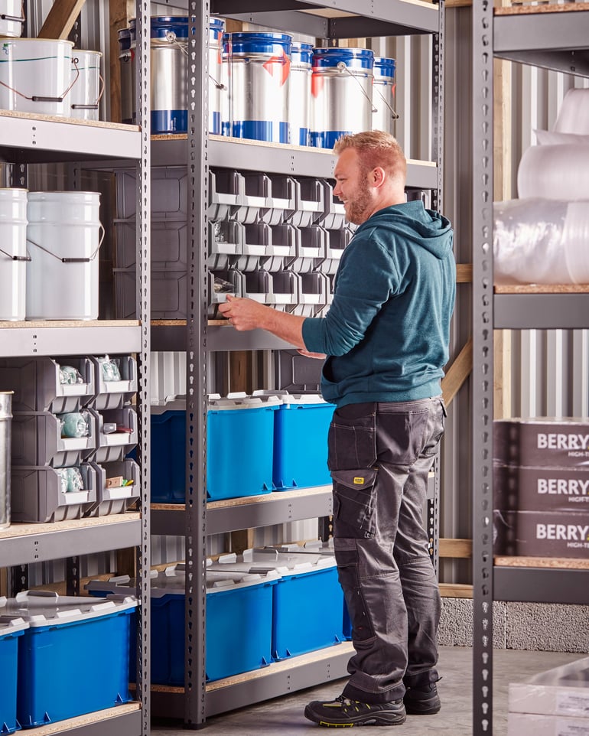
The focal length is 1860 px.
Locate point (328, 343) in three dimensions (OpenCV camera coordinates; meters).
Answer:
(0.13, -0.09, 7.30)

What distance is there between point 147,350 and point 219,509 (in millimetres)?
993

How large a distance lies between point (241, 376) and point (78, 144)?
367cm

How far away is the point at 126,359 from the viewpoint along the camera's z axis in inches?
286

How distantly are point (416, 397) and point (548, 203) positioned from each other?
10.2ft

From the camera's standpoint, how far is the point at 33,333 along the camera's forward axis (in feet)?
20.9

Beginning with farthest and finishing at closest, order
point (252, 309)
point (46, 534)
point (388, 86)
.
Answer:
point (388, 86), point (252, 309), point (46, 534)

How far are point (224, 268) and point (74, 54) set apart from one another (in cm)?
147

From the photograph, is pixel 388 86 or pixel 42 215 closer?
pixel 42 215

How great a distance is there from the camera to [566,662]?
9.75m

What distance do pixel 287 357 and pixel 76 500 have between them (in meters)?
2.92

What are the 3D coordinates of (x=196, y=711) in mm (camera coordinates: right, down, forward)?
(-407, 1420, 7685)

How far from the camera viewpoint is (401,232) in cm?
736

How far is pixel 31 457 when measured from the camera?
6.73 m

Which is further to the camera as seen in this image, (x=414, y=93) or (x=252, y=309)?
(x=414, y=93)

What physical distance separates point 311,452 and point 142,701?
75.4 inches

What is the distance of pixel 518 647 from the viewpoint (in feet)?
33.7

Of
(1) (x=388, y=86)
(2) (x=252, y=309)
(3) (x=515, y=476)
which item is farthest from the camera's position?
(1) (x=388, y=86)

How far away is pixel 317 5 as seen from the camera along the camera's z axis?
826 centimetres

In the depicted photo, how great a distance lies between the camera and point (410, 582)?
26.3 ft

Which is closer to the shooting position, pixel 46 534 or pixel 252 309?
pixel 46 534

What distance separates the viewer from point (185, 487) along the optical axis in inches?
305

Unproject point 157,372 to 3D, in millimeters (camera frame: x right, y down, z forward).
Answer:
(-687, 21, 9294)
